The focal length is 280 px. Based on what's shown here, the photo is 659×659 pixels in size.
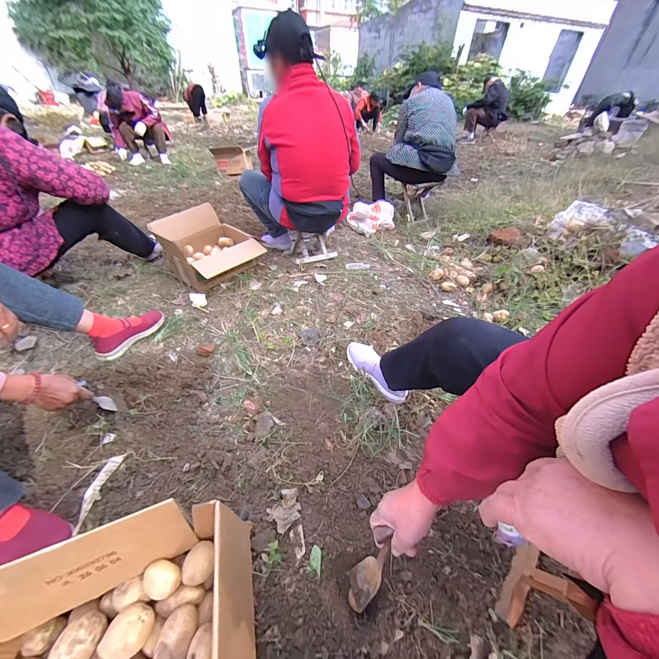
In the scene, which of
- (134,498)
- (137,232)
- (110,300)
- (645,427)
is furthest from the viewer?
(137,232)

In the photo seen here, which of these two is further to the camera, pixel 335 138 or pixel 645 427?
pixel 335 138

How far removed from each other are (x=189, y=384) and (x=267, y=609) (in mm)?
591

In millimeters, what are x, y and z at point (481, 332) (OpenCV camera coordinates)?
(274, 6, 509)

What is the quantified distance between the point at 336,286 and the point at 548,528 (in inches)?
47.44

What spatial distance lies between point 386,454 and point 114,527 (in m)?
0.585

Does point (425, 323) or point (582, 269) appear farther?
point (582, 269)

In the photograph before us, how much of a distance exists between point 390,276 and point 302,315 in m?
0.568

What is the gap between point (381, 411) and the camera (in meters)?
0.850

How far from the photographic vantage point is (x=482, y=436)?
35.5cm

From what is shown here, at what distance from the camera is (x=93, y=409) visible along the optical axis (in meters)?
0.810

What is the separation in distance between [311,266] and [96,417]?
1088 millimetres

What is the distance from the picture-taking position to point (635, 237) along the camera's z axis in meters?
1.394

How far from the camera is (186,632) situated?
0.441m

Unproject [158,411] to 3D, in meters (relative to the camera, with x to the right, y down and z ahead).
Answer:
(-0.488, 0.236, 0.809)

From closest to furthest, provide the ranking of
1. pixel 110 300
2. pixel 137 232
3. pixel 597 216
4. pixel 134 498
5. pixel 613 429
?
pixel 613 429, pixel 134 498, pixel 110 300, pixel 137 232, pixel 597 216

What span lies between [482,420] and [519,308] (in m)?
1.158

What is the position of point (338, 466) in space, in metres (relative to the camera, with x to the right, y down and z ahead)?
(0.024, 0.352, 0.726)

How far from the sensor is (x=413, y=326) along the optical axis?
117.3 cm

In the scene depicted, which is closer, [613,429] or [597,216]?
[613,429]

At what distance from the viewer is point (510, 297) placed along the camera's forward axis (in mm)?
1394

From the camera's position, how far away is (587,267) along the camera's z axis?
1401 millimetres

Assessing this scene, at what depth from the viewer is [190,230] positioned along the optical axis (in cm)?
140.3
